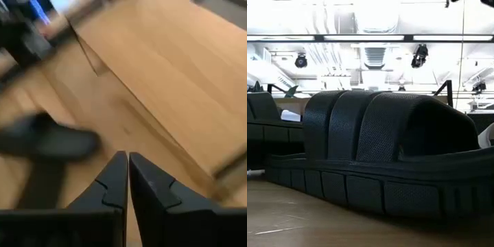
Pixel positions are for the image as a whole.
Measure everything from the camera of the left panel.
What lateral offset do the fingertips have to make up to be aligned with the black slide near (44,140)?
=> left: 15.4 cm
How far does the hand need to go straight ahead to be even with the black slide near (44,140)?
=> 33.0 cm
